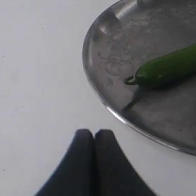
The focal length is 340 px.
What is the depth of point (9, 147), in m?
0.270
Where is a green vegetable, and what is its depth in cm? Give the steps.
Location: (178, 62)
Edges: (168, 54), (178, 80)
Span in pixels = √((178 − 168)² + (80 − 54)²) = 28 px
Actual span ≈ 2.6 cm
Depth = focal length × actual span / span in pixels = 340 × 2.6 / 28 = 31.6 cm
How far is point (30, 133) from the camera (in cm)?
27.9
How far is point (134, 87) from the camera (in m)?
0.309
